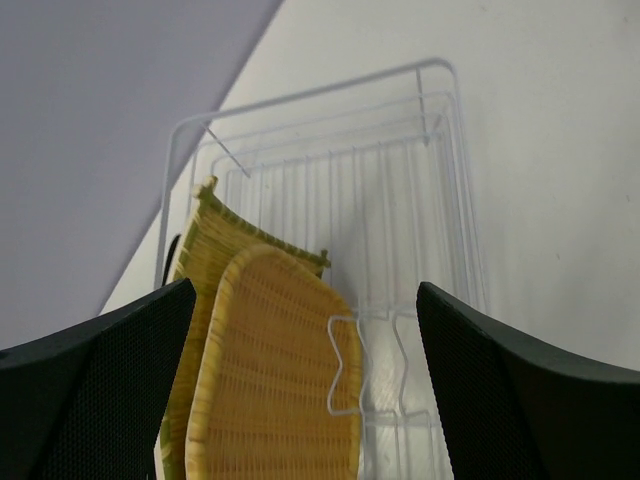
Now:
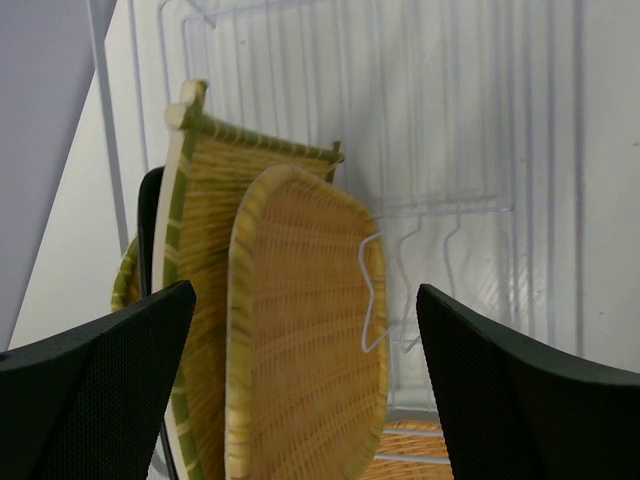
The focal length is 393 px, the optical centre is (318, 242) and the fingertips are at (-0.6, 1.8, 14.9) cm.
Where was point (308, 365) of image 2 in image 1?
[277, 410]
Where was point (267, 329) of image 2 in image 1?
[241, 356]
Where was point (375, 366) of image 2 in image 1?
[346, 442]
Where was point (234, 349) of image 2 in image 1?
[210, 345]
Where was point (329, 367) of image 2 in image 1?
[297, 423]
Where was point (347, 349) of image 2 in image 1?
[318, 416]
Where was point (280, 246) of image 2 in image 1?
[261, 302]
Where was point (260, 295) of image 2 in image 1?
[238, 326]
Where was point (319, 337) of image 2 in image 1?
[291, 393]
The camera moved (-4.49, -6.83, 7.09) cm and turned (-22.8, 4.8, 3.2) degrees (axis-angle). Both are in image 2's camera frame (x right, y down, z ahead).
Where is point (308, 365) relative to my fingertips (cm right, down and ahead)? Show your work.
In image 1: (277, 410)
Lens distortion: small
Without the rotation = (277, 410) rotated by (22.8, -4.8, -3.2) degrees = (252, 248)
Parallax in y = 248 - 365 = -117 px
Pixels from centre = 248 - 242 = 6 px
Depth = (focal length * move down - pixels from centre * move ahead) / parallax = (393 * (-6.83) - 6 * 7.09) / (-117) = (-2684.19 - 42.54) / (-117) = -2726.73 / (-117) = 23.3 cm
Right of the camera = (x - centre x) * depth / focal length = (308 - 318) * 23.3 / 393 = -0.6 cm
Down from the camera = (y - centre y) * depth / focal length = (365 - 242) * 23.3 / 393 = 7.3 cm
Offset = (right, down, depth) - fingertips = (-0.6, 7.3, 23.3) - (-0.6, 1.8, 14.9) = (0.0, 5.5, 8.4) cm
If I closed now, would that point be between the fingertips? no
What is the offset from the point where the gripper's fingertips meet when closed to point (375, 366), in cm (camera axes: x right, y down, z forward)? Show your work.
In image 1: (346, 442)
Lens distortion: small
Without the rotation = (346, 442) rotated by (22.8, -4.8, -3.2) degrees = (317, 270)
Parallax in y = 270 - 366 = -96 px
Pixels from centre = 270 - 242 = 28 px
Depth = (focal length * move down - pixels from centre * move ahead) / parallax = (393 * (-6.83) - 28 * 7.09) / (-96) = (-2684.19 - 198.52) / (-96) = -2882.71 / (-96) = 30.0 cm
Right of the camera = (x - centre x) * depth / focal length = (375 - 318) * 30.0 / 393 = 4.4 cm
Down from the camera = (y - centre y) * depth / focal length = (366 - 242) * 30.0 / 393 = 9.5 cm
Offset = (right, down, depth) - fingertips = (4.4, 9.5, 30.0) - (-0.6, 1.8, 14.9) = (5.0, 7.7, 15.1) cm
If I closed now, would that point be between the fingertips? no
